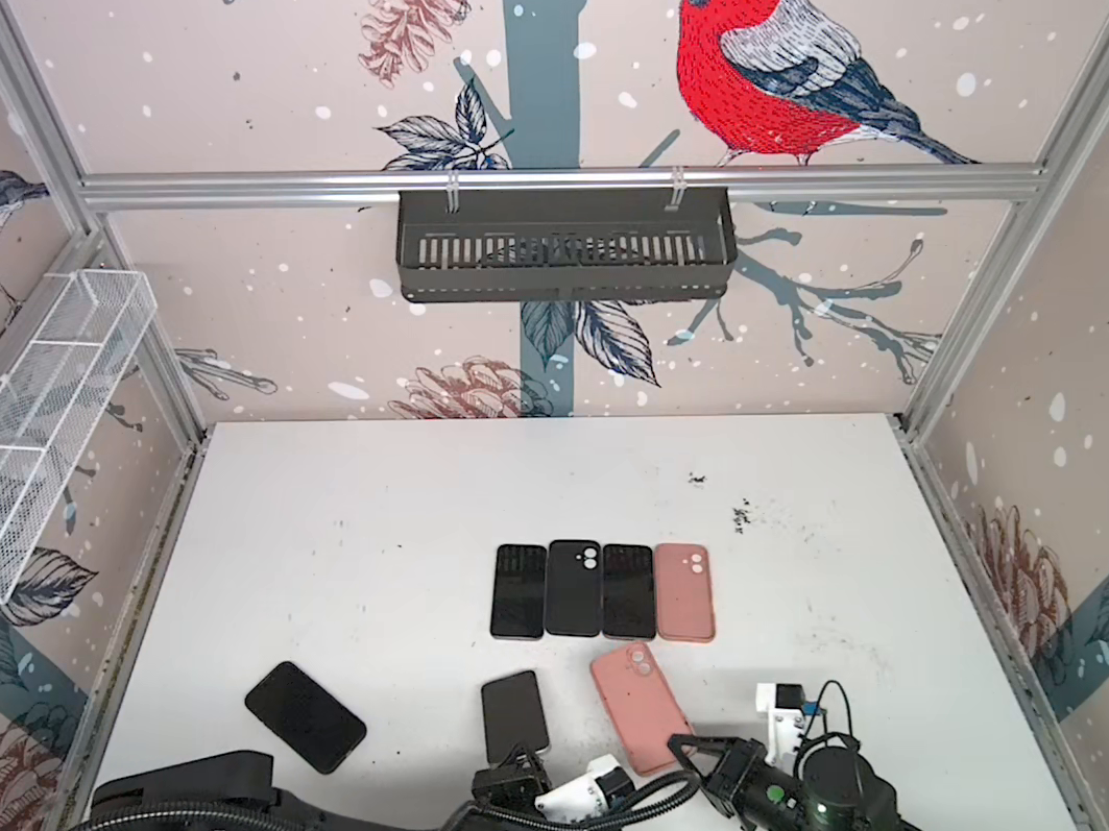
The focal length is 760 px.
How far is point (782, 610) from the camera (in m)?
1.019
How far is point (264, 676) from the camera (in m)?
0.952
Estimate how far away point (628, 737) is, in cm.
82.8
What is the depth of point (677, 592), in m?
1.043
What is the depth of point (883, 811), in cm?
61.0
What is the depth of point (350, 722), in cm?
91.5
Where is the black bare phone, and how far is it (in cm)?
(627, 569), 106.4 cm
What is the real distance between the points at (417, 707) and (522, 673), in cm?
13.4
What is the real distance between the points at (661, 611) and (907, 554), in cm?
37.3
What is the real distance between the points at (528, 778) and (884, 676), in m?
0.516
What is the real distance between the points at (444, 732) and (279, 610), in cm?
28.8
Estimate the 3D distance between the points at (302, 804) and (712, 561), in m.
0.728
